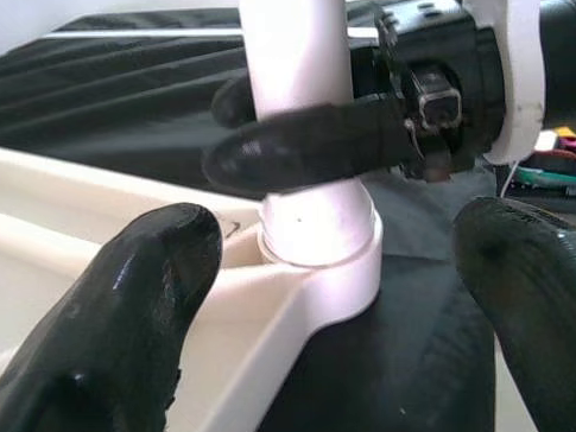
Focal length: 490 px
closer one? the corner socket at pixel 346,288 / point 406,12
point 406,12

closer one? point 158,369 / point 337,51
point 158,369

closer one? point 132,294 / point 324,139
point 132,294

